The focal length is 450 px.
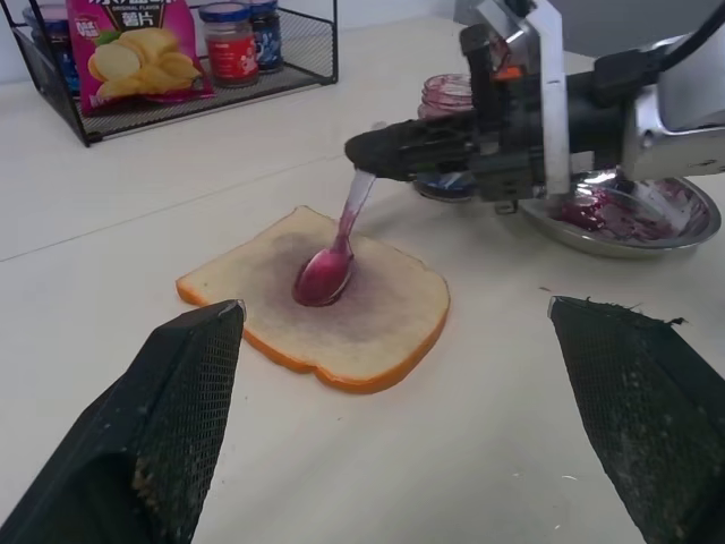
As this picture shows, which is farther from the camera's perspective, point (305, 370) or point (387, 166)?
point (387, 166)

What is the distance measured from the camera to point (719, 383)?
0.063 meters

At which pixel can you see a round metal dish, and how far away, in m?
[693, 219], 0.298 m

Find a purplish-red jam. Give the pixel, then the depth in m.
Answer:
(297, 256), 0.268 m

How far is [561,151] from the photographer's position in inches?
8.14

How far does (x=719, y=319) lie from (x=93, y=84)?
543 millimetres

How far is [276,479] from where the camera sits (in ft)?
0.579

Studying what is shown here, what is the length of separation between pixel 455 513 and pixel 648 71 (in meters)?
0.198

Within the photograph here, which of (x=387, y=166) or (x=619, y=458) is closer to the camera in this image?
(x=619, y=458)

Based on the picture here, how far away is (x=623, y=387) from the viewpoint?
0.076 meters

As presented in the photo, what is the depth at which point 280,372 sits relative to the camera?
218 mm

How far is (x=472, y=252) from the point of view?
0.980 ft

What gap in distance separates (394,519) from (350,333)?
0.088 metres

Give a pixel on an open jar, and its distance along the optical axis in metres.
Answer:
(444,95), 0.309 metres

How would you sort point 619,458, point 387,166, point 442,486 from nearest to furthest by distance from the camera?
1. point 619,458
2. point 442,486
3. point 387,166

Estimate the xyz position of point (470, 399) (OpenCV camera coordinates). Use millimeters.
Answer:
(51, 59, 210)

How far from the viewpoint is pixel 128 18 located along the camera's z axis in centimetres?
40.0

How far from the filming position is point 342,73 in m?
0.584

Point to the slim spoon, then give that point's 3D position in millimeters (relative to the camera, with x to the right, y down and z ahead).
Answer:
(342, 232), at (-12, -25, 269)

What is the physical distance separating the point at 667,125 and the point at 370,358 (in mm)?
166

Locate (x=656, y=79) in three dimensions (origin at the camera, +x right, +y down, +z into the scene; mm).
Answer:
(127, -83, 189)
